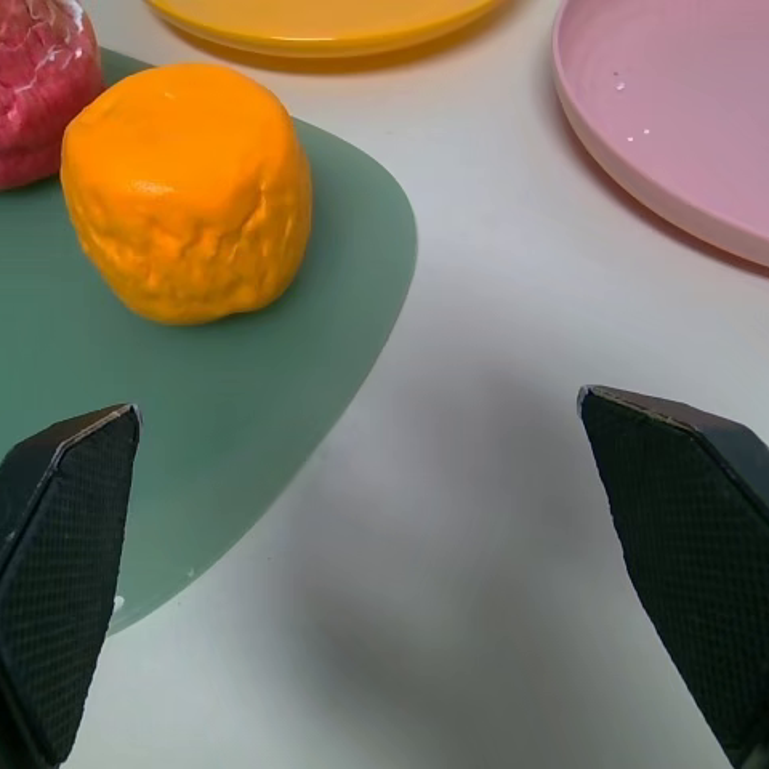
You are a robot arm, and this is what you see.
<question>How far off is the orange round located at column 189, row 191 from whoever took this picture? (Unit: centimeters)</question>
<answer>around 14.8 cm</answer>
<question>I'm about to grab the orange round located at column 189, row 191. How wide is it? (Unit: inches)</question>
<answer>around 2.5 in</answer>
